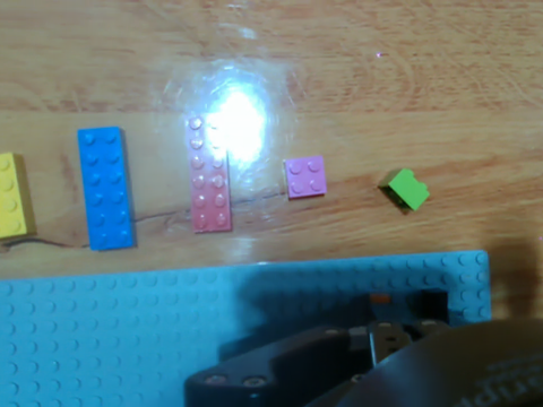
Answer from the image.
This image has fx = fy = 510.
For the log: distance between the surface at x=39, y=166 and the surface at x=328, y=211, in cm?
12.1 cm
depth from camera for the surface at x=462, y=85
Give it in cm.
22.6 cm
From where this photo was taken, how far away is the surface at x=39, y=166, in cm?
21.6 cm
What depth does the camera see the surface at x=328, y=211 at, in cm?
22.3 cm
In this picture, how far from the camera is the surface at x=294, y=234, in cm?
22.2 cm
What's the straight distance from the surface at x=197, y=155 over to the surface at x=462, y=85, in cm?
12.1 cm
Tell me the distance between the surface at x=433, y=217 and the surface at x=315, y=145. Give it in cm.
6.3 cm
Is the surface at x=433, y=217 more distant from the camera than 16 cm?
yes
